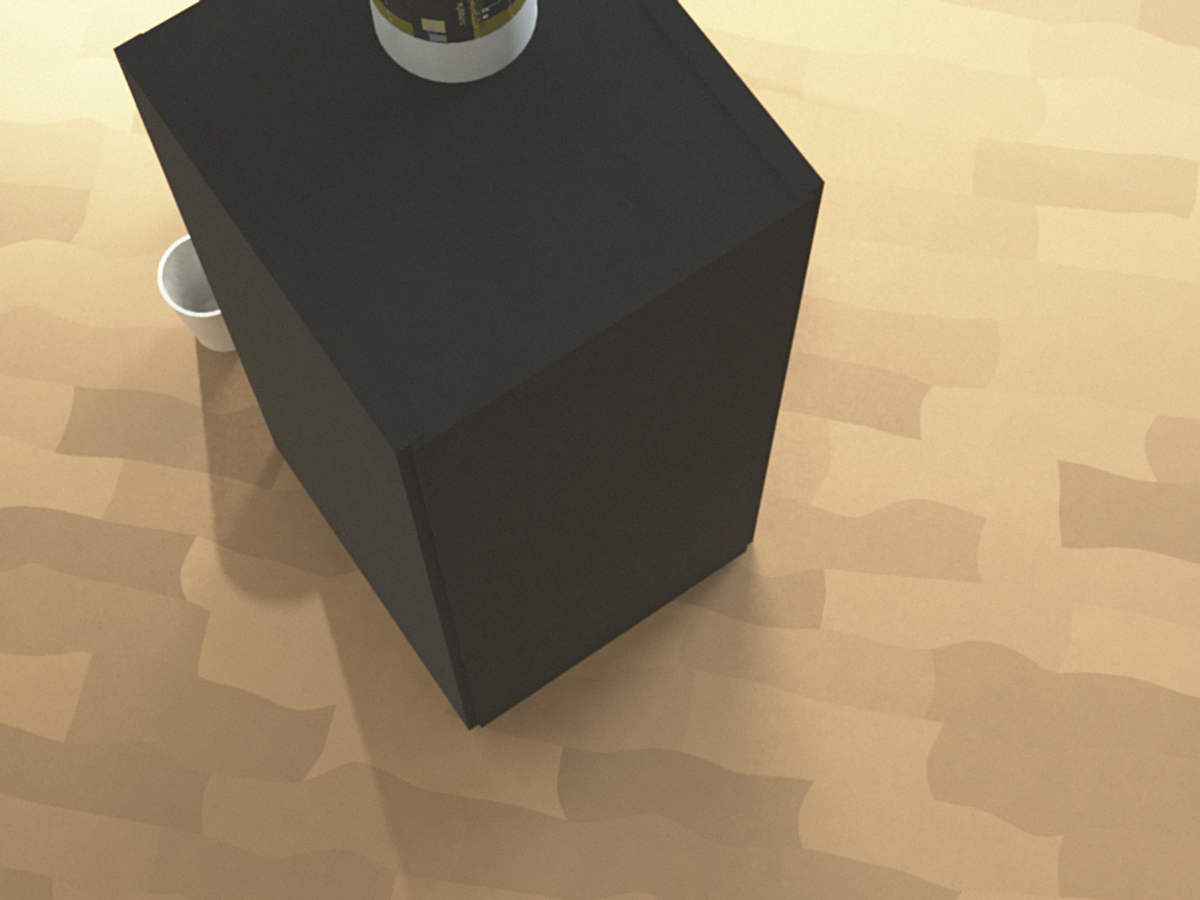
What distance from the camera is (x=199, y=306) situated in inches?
69.81

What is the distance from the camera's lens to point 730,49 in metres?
1.863

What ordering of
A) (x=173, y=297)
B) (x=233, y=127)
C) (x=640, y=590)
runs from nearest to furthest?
(x=233, y=127) < (x=640, y=590) < (x=173, y=297)

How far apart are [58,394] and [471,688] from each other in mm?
455

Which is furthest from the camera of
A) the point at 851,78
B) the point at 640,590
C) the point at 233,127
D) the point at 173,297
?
the point at 851,78

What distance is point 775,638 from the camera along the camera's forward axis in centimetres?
168.4

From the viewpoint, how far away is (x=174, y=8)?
1879 millimetres

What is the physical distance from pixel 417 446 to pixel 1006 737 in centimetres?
72.5

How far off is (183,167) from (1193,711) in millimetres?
896

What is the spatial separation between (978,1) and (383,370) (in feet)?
3.120

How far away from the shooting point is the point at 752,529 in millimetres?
1676

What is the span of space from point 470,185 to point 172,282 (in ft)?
2.072

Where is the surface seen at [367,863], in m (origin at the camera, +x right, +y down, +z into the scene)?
(-0.172, 0.307, 1.625)

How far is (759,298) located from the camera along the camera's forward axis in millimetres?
1220

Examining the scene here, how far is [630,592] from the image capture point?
1.593 meters

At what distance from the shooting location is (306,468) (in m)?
1.602

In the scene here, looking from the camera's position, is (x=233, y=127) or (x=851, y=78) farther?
(x=851, y=78)

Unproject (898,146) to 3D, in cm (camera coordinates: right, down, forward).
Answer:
(24.9, -25.3, 183.0)

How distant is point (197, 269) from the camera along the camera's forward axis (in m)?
1.737

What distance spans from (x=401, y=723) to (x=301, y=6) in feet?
2.158

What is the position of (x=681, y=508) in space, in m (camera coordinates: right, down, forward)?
(0.055, 0.040, 1.487)

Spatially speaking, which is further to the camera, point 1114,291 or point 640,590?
point 1114,291

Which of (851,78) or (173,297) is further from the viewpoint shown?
(851,78)
